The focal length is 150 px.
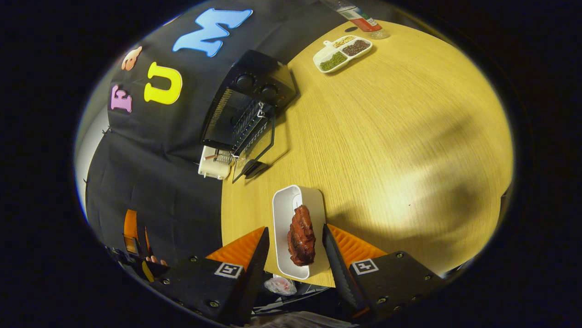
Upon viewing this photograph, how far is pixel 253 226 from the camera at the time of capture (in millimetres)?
384

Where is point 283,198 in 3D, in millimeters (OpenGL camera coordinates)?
(-13, -68, -249)

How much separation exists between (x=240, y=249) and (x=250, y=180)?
39.6 cm

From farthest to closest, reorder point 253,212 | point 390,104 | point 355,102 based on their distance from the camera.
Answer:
point 253,212, point 355,102, point 390,104

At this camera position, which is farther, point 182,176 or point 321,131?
point 182,176

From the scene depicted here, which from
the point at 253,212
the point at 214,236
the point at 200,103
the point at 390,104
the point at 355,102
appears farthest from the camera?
the point at 214,236

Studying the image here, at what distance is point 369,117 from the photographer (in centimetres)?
18.4

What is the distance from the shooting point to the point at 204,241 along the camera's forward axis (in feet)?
2.98

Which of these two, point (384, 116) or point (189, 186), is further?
point (189, 186)

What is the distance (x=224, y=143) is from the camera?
0.51 meters

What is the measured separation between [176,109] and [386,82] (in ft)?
3.32

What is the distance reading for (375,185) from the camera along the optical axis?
158mm

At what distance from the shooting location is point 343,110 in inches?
8.97

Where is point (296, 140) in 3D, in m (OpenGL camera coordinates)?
(0.013, 0.059, -0.319)

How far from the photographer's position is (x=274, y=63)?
356 millimetres

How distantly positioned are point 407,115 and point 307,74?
33.3 centimetres

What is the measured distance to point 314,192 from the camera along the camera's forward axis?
0.685ft

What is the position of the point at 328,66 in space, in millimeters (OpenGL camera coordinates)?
(87, 260, -268)

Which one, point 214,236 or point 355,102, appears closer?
point 355,102

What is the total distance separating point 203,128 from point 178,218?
111.0 centimetres

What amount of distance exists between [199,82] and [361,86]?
2.395 ft

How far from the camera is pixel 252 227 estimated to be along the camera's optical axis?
0.39 m

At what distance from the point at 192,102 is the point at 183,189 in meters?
0.93
